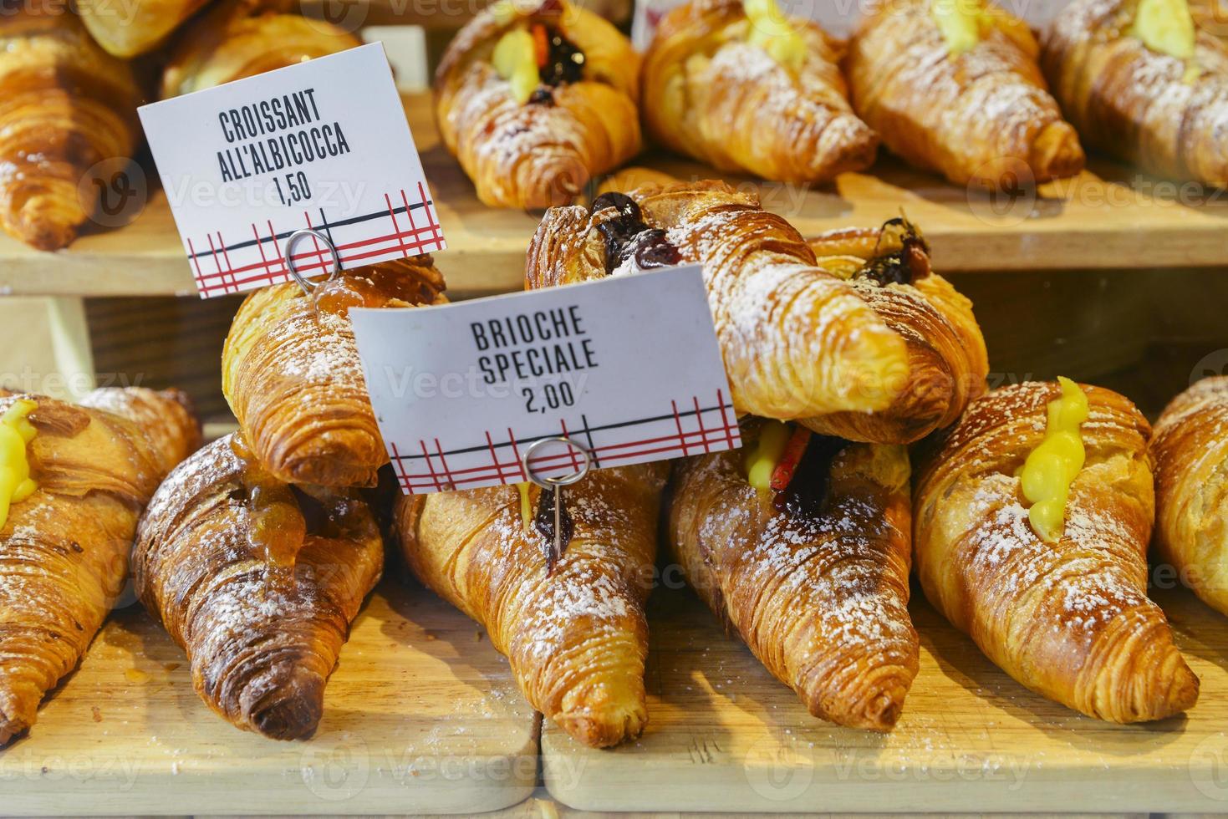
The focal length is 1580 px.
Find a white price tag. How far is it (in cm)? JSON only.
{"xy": [545, 379], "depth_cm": 47.5}
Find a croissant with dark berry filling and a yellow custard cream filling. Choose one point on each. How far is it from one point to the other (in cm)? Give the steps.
Croissant with dark berry filling: at (806, 564), depth: about 50.3 cm
Yellow custard cream filling: at (1055, 463), depth: about 52.4 cm
Gap across the image: about 9.1 cm
Depth gap = 52.4 - 50.3 = 2.1 cm
Total distance = sqrt(gap across the image^2 + depth gap^2) = sqrt(9.1^2 + 2.1^2) = 9.3 cm
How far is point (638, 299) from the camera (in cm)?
45.6
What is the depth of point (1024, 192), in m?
0.65
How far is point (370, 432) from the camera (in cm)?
47.9
